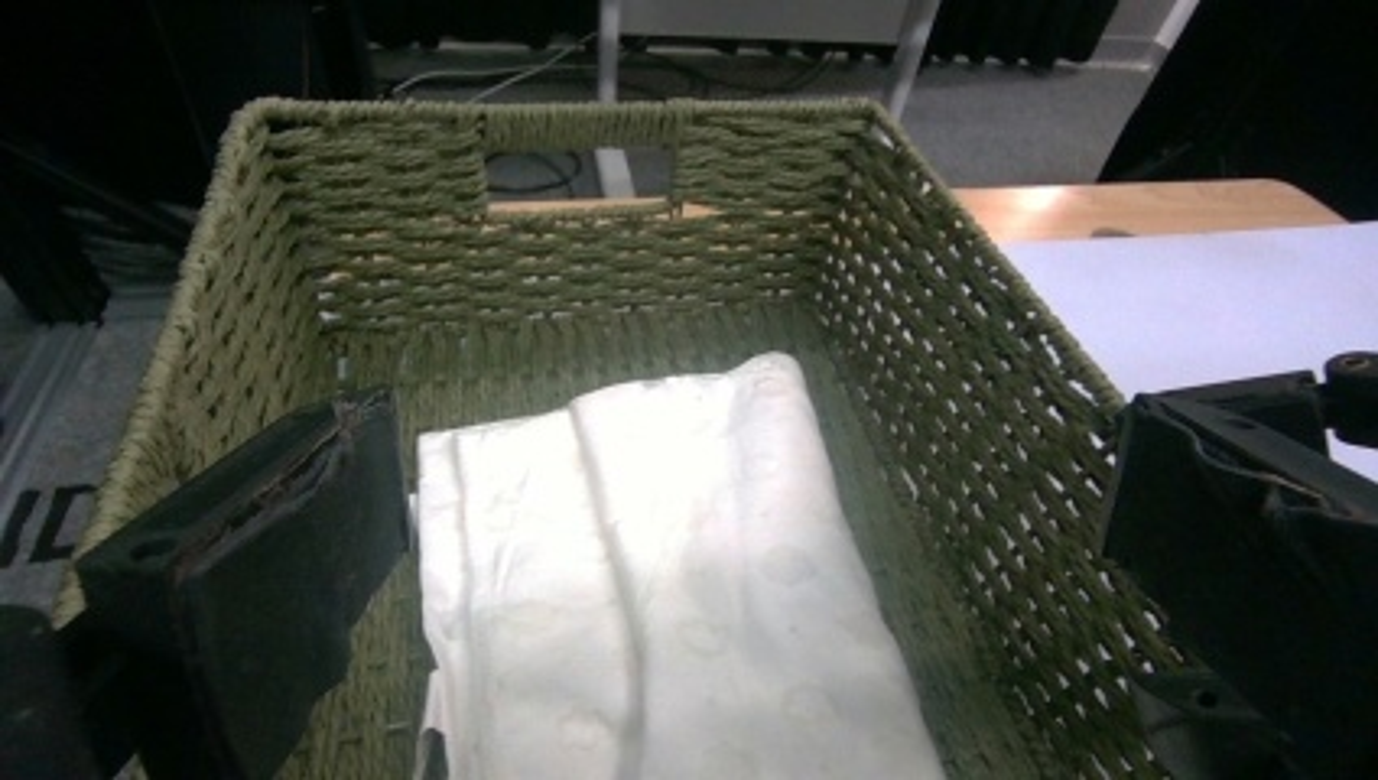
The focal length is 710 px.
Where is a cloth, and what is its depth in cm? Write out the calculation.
Position in the image: (661, 641)
Opposite edges: (422, 582), (864, 565)
Size in the image = sqrt((864 - 422)^2 + (582 - 565)^2) = 442 px
True size: about 15.7 cm
Depth = focal length * true size / size in the image = 710 * 15.7 / 442 = 25.2 cm
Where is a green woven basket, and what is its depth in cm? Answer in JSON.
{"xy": [365, 281], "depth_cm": 31.7}
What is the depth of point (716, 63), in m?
2.080
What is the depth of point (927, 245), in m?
0.284
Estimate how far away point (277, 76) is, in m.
1.140
